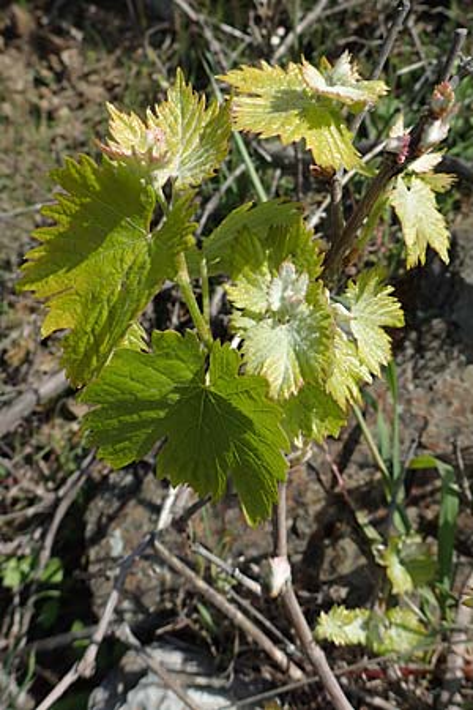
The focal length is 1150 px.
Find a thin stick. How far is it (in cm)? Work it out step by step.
Pixel: (382, 182)
Opposite edges: (325, 276), (464, 30)
Size in pixels = sqrt((464 - 325)^2 + (276 - 30)^2) = 283 px
Physical size: about 10.7 cm
Depth = focal length * physical size / size in pixels = 1150 * 10.7 / 283 = 43.5 cm
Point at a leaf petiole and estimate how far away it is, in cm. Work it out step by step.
Pixel: (193, 300)
Opposite edges: (177, 256), (208, 349)
Size in pixels = sqrt((208 - 177)^2 + (349 - 256)^2) = 98 px
Physical size: about 3.5 cm
Depth = focal length * physical size / size in pixels = 1150 * 3.5 / 98 = 41.1 cm
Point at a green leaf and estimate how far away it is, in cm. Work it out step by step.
Pixel: (101, 259)
Opposite edges: (73, 382), (125, 166)
Size in pixels = sqrt((125 - 73)^2 + (382 - 166)^2) = 222 px
Physical size: about 7.8 cm
Depth = focal length * physical size / size in pixels = 1150 * 7.8 / 222 = 40.4 cm
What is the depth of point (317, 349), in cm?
41.6
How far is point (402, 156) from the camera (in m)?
0.412
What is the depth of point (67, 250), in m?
0.404
